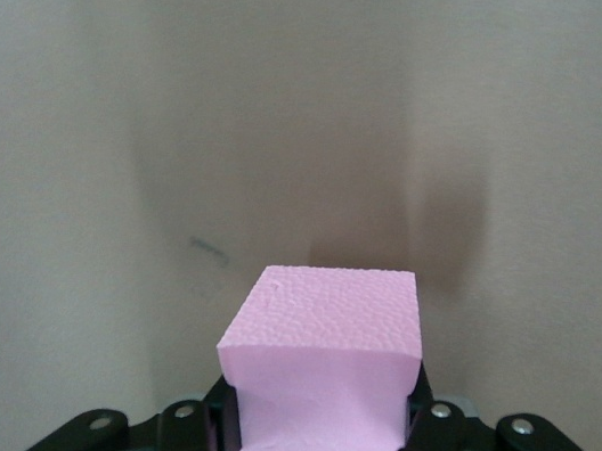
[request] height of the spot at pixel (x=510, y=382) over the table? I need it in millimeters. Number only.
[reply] 0
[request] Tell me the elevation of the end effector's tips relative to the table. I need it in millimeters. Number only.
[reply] 30
